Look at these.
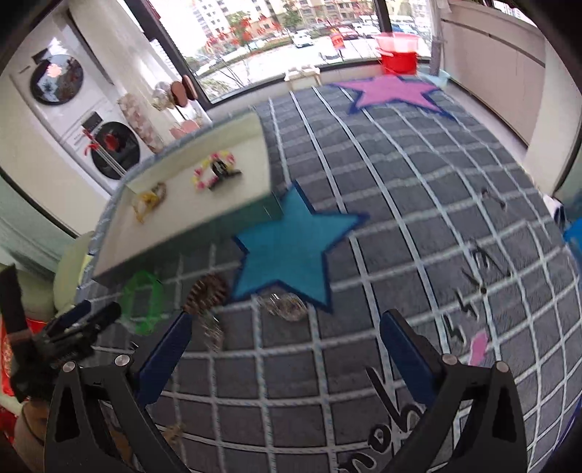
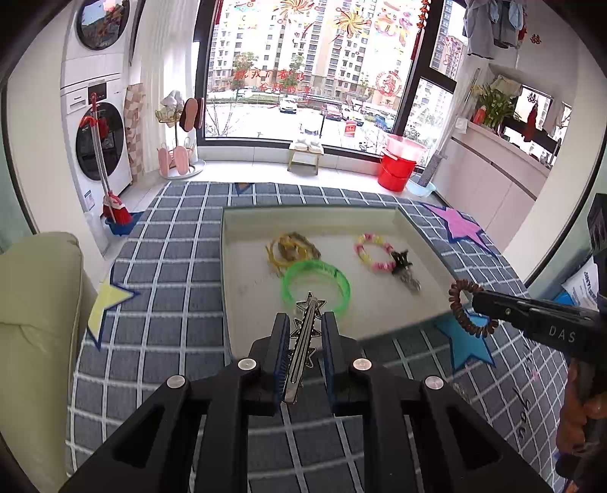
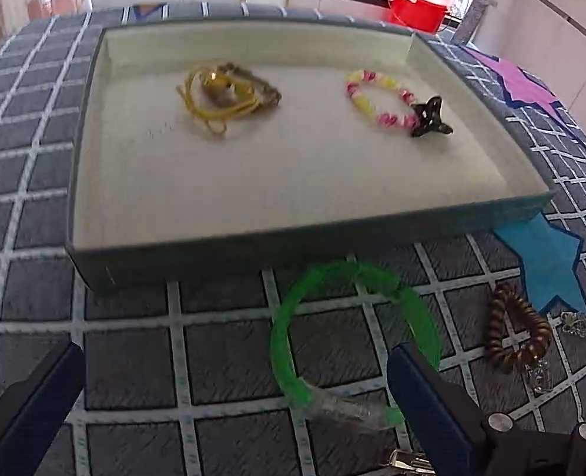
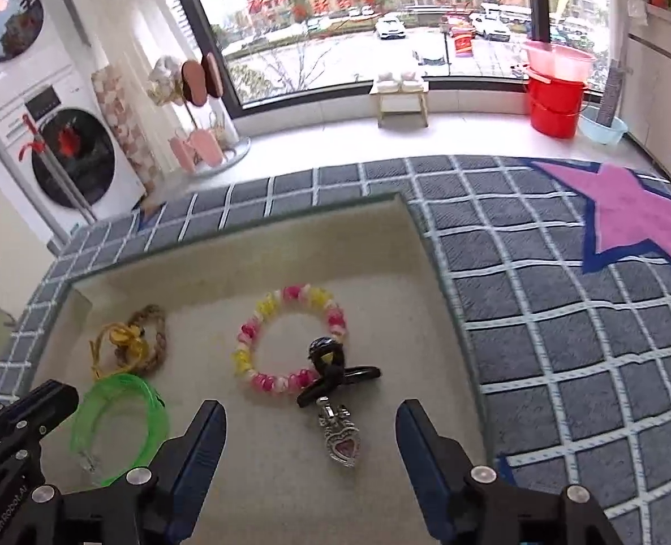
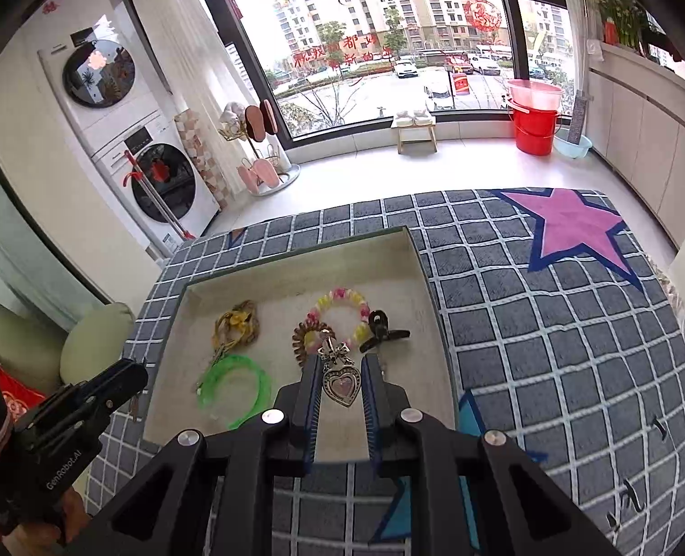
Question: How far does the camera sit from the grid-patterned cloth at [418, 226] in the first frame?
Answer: 16 cm

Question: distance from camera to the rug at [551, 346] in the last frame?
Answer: 18 cm

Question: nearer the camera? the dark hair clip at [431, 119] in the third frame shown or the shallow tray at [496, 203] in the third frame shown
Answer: the shallow tray

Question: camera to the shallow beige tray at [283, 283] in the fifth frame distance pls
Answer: 31 cm

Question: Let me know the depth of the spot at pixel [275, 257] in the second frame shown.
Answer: 28 cm

